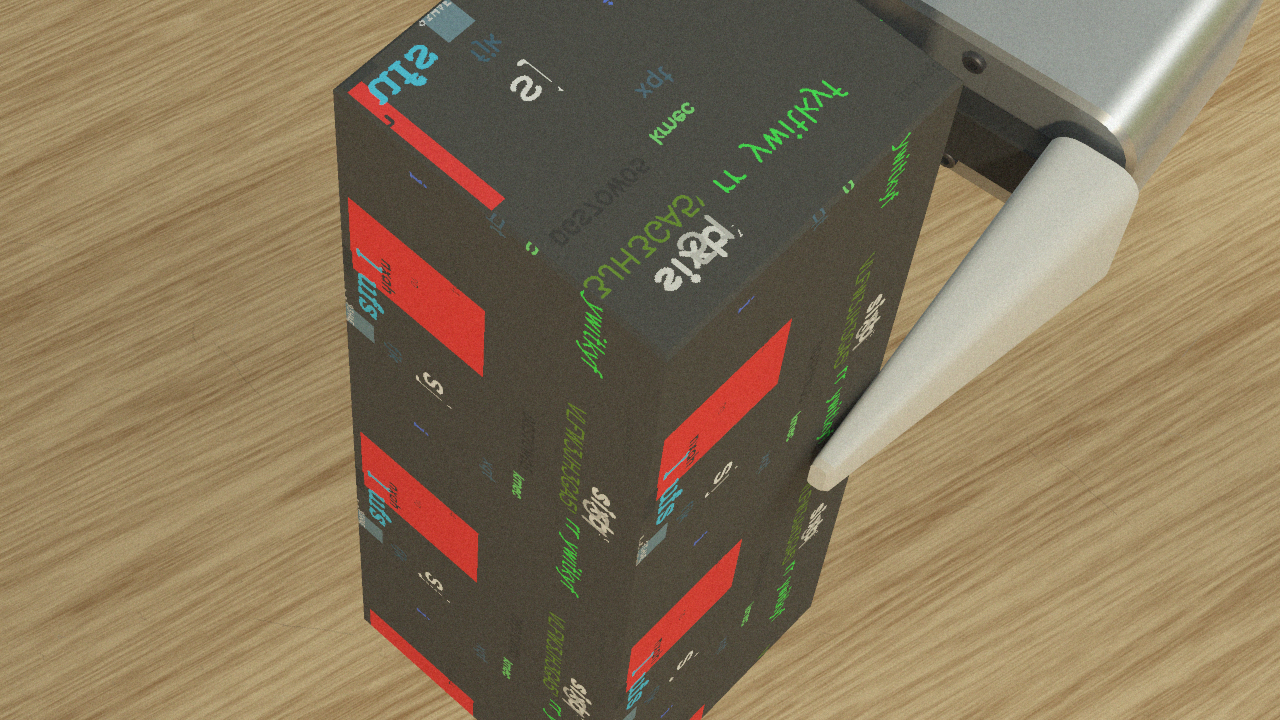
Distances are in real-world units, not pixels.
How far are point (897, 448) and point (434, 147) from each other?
505 millimetres

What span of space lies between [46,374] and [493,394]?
50.0cm

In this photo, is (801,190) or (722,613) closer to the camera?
(801,190)

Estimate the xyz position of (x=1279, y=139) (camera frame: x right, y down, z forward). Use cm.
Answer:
(23.3, -8.0, 99.5)

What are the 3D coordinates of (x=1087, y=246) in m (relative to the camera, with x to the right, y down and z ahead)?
(0.085, -0.022, 0.519)

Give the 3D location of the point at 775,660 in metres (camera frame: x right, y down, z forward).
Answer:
(0.042, 0.093, 0.845)

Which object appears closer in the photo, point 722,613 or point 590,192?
point 590,192

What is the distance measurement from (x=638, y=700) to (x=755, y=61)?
6.04 inches

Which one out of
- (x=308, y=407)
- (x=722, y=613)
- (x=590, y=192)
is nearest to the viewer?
(x=590, y=192)

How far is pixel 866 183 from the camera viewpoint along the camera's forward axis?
0.419 meters

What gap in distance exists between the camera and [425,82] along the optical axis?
41.8cm

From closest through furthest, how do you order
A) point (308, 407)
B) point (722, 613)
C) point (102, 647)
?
point (722, 613)
point (102, 647)
point (308, 407)

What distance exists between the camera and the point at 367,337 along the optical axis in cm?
47.7

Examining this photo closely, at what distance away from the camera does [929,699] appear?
32.88 inches

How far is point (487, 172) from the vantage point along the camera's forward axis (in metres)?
0.411

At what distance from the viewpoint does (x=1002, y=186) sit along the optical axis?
546mm

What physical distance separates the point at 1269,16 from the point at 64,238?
0.458m

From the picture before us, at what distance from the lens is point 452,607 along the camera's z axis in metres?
0.544

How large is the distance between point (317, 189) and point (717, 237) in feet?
1.925

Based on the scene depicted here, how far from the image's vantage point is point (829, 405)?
0.494m

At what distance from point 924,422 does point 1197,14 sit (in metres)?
0.384

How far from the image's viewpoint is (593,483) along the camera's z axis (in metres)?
0.448
